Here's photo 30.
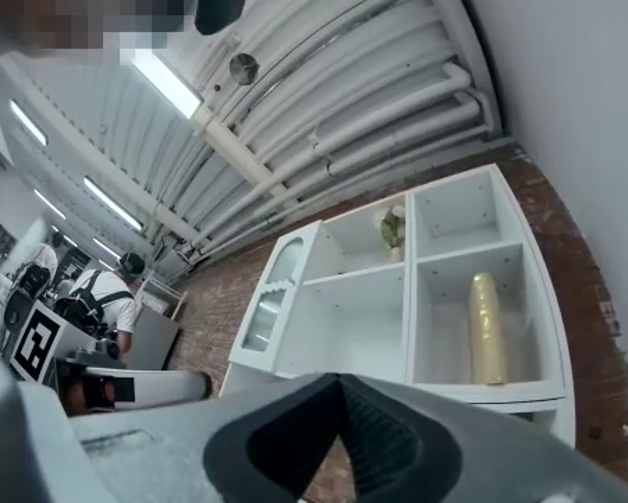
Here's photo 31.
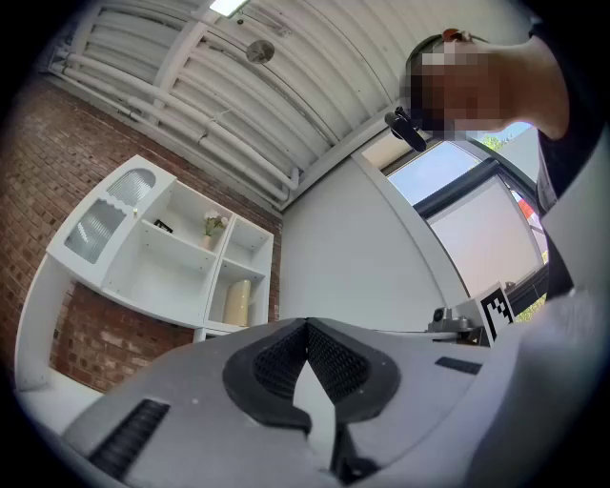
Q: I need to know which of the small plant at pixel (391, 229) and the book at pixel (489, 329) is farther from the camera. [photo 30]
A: small plant
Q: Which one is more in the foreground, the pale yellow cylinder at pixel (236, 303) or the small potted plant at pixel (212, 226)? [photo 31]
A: pale yellow cylinder
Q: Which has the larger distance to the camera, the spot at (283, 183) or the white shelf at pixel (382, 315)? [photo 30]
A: spot at (283, 183)
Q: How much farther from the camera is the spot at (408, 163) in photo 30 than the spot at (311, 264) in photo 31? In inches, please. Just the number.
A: 7.4
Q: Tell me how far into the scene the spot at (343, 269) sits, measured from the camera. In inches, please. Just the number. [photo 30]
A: 39.4
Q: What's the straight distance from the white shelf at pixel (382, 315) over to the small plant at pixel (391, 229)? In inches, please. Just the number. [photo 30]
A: 12.6
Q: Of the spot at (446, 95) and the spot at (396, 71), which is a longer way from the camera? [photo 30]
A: spot at (396, 71)
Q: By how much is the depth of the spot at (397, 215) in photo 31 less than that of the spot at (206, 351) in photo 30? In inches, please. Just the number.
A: 35.6
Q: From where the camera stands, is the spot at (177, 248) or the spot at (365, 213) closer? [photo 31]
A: spot at (177, 248)
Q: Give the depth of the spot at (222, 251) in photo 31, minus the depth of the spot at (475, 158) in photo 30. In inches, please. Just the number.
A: -14.0
